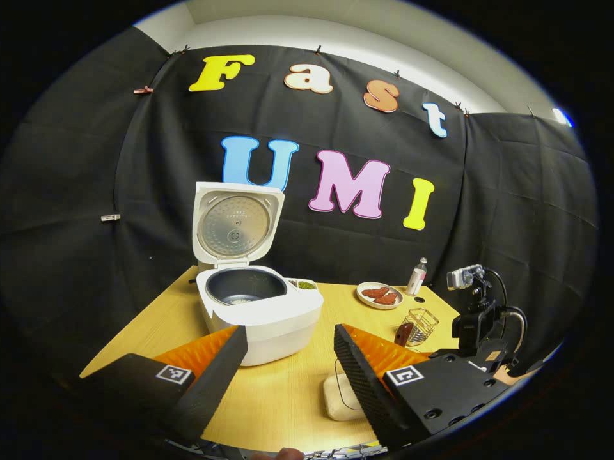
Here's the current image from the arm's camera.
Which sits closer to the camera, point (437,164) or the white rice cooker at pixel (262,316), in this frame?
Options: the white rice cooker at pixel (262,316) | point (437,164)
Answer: the white rice cooker at pixel (262,316)
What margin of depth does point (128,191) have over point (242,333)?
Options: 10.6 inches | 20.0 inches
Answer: 20.0 inches
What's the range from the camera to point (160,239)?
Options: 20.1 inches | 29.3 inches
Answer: 29.3 inches
